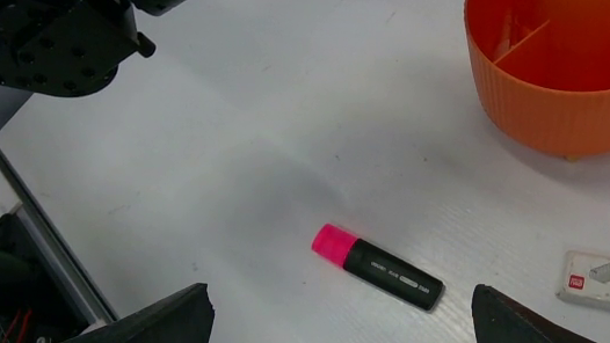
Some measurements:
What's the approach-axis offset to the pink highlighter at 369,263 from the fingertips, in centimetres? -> Around 12cm forward.
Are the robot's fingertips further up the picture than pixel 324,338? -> Yes.
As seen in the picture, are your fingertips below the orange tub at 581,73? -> Yes.
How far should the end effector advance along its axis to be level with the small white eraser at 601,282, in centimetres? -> 8cm along the approach axis.
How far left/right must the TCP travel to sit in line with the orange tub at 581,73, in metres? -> For the orange tub at 581,73: 0.15m to the right.
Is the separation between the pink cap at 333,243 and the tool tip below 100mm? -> no
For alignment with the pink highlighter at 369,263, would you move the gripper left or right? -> right
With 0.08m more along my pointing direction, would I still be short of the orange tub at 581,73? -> yes
